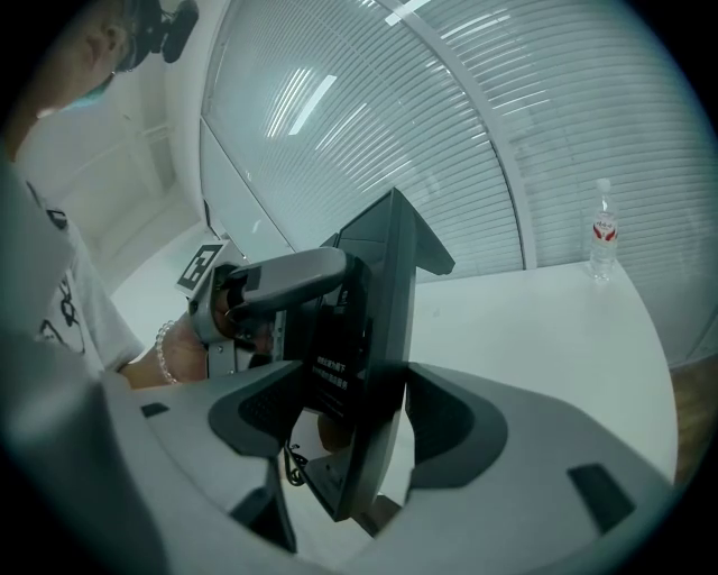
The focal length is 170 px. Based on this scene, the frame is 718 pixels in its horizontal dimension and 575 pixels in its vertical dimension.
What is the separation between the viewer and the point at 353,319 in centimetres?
10.9

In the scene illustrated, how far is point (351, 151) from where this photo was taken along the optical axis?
1.535ft

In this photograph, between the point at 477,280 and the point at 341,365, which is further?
the point at 477,280

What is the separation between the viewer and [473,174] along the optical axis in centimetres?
34.8

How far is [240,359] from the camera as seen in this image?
0.381 ft

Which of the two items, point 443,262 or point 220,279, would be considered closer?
point 220,279

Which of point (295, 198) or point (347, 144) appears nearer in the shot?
point (347, 144)

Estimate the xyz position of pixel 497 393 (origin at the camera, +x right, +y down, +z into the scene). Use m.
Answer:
(0.061, 0.049, 0.055)

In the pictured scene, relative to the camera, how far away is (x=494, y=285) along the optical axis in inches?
16.72

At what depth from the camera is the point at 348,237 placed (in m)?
0.143

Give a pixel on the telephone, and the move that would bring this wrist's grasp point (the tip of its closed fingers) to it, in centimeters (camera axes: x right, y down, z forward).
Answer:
[377,315], offset (1.8, -3.5, -0.7)

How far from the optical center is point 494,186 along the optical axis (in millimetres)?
340

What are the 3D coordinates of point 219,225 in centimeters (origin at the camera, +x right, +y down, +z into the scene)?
(-212.7, -89.5, 206.2)

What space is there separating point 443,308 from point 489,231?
0.889 ft

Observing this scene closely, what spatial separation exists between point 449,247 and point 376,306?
1.744 ft

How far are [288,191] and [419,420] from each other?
92.7cm

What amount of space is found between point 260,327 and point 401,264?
133 mm

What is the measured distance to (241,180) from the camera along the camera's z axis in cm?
86.8
